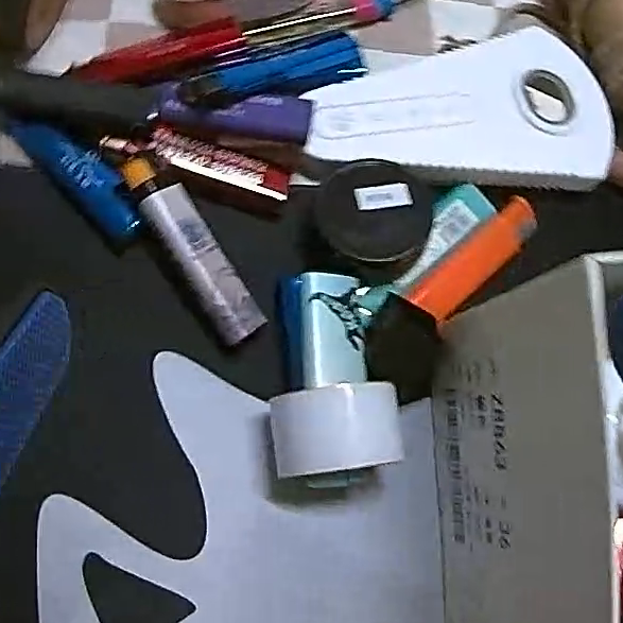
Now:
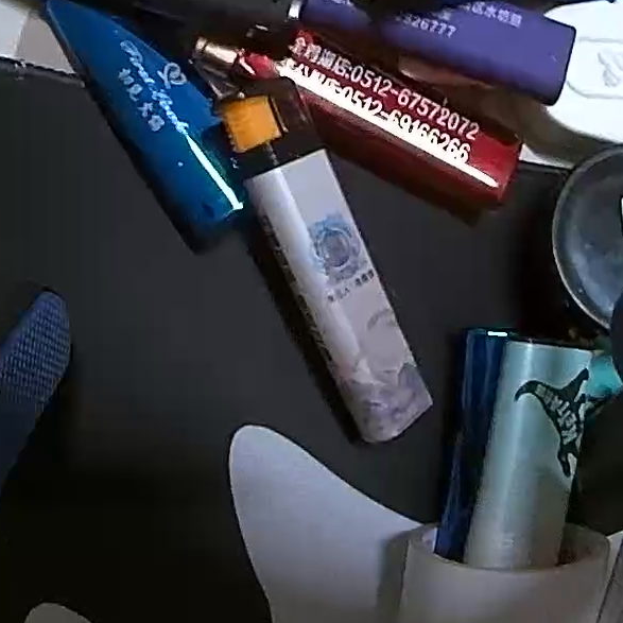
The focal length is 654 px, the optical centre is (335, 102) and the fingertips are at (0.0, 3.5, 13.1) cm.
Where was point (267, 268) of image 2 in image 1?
[156, 253]
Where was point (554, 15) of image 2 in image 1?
[304, 96]
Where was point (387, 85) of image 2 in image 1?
[210, 149]
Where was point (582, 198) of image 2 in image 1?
[332, 195]
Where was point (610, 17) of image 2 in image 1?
[338, 92]
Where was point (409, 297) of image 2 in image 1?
[246, 264]
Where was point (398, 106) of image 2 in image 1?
[217, 160]
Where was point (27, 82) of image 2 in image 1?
[4, 173]
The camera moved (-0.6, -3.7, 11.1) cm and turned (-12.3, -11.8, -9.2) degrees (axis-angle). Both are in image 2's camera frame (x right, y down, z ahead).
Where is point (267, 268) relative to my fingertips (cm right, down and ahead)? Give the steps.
Match in image 1: (156, 253)
Lens distortion: small
Corrected for the turn = (156, 253) rotated by (12.3, 11.8, 9.2) degrees = (288, 89)
Parallax in y = 89 - 268 = -179 px
Pixels from centre = 89 - 102 = -13 px
Depth = (focal length · move down - pixels from centre · move ahead) / parallax = (654 · (-3.7) - (-13) · 11.1) / (-179) = (-2419.8 - (-144.3)) / (-179) = -2275.5 / (-179) = 12.7 cm
Right of the camera = (x - centre x) · depth / focal length = (267 - 335) · 12.7 / 654 = -1.3 cm
Down from the camera = (y - centre y) · depth / focal length = (268 - 102) · 12.7 / 654 = 3.2 cm
Offset = (right, down, depth) - fingertips = (-1.3, 3.2, 12.7) - (0.0, 3.5, 13.1) = (-1.3, -0.3, -0.4) cm
Between the fingers? yes
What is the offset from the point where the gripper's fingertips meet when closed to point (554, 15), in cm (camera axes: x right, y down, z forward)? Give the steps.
Match in image 1: (304, 96)
Lens distortion: too large to triangulate
Depth by eye ≈ 15.5 cm
Right of the camera ≈ 5.5 cm
Down from the camera ≈ -2.2 cm
Offset = (right, down, depth) - fingertips = (5.5, -2.2, 15.5) - (0.0, 3.5, 13.1) = (5.5, -5.7, 2.4) cm
Between the fingers? no
